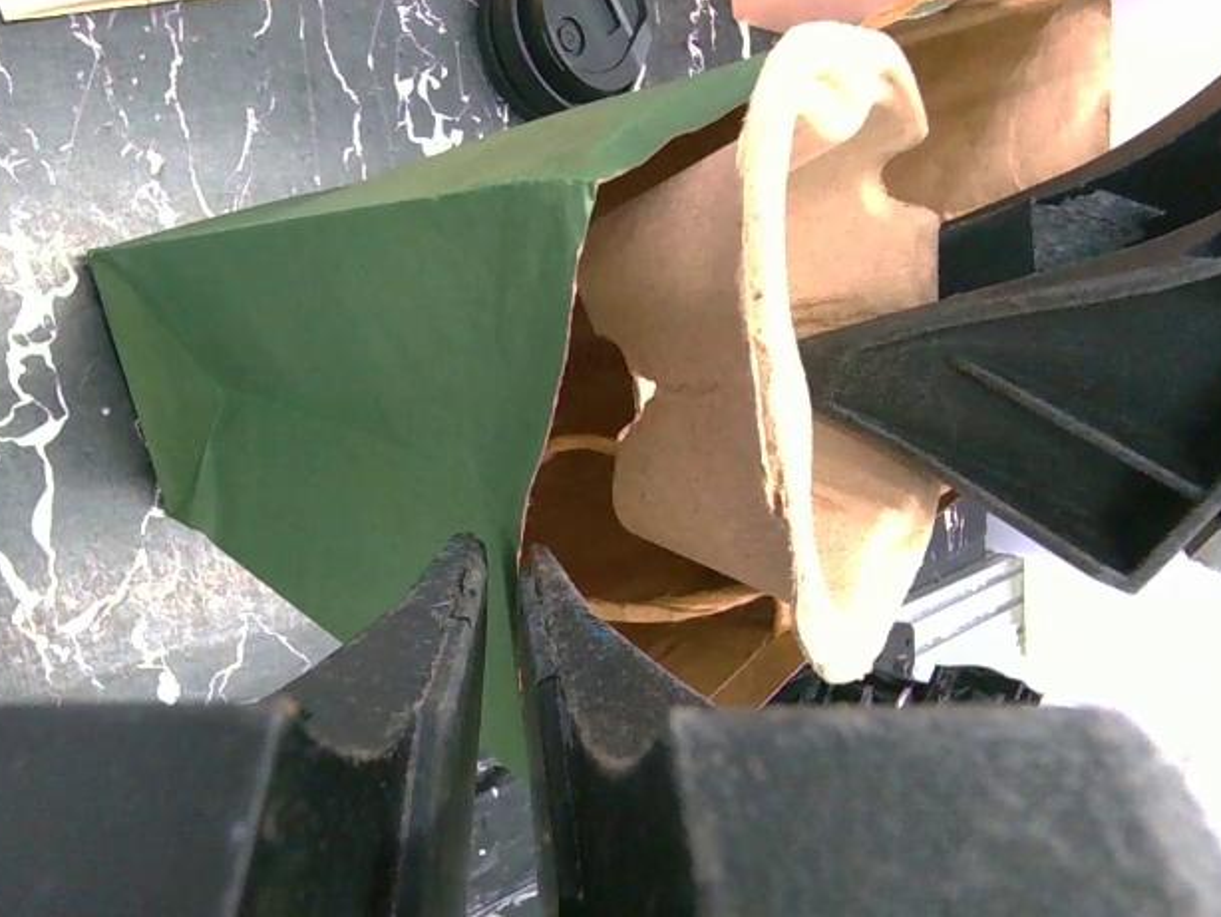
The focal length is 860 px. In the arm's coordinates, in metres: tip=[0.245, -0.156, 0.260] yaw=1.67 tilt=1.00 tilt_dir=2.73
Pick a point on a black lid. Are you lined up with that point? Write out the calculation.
Black lid: pixel (565, 10)
Where the gripper would land, going straight down: (376, 522)
Error right in the picture ≈ 0.185 m
Error up in the picture ≈ 0.213 m
Picture right, in the arm's axes = (cos(yaw), sin(yaw)) = (cos(1.67), sin(1.67)) = (-0.099, 0.995)
Picture up, in the arm's axes = (-sin(yaw), cos(yaw)) = (-0.995, -0.099)
Move = error right · picture right + error up · picture up = 0.185 · (-0.099, 0.995) + 0.213 · (-0.995, -0.099) = (-0.230, 0.163) m
New position = tip + move = (0.245, -0.156) + (-0.230, 0.163) = (0.015, 0.007) m
Length of the move = √((-0.230)² + 0.163²) = 0.282 m
Lined up (within 0.02 m)? 0.282 ≥ 0.02, so no
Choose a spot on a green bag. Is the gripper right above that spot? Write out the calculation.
Green bag: pixel (376, 319)
Where the gripper would land, going straight down: (376, 522)
Error right in the picture ≈ -0.012 m
Error up in the picture ≈ 0.040 m
Picture right, in the arm's axes = (cos(yaw), sin(yaw)) = (cos(1.67), sin(1.67)) = (-0.099, 0.995)
Picture up, in the arm's axes = (-sin(yaw), cos(yaw)) = (-0.995, -0.099)
Move = error right · picture right + error up · picture up = -0.012 · (-0.099, 0.995) + 0.040 · (-0.995, -0.099) = (-0.039, -0.016) m
New position = tip + move = (0.245, -0.156) + (-0.039, -0.016) = (0.206, -0.172) m
Length of the move = √((-0.039)² + (-0.016)²) = 0.042 m
Lined up (within 0.02 m)? 0.042 ≥ 0.02, so no
